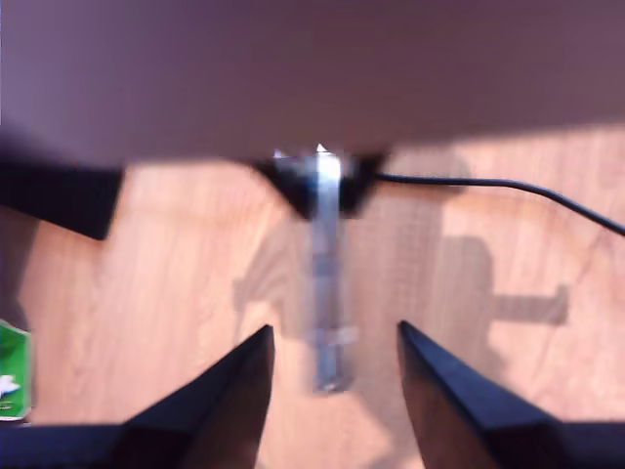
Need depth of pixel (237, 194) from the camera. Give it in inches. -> ~12.3 inches
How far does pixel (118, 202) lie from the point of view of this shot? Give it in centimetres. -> ~35.4 centimetres
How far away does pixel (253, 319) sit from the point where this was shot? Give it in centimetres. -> ~29.8 centimetres
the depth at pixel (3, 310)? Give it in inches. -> ~15.6 inches
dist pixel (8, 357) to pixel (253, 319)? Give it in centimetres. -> ~23.7 centimetres
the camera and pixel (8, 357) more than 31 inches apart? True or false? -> False
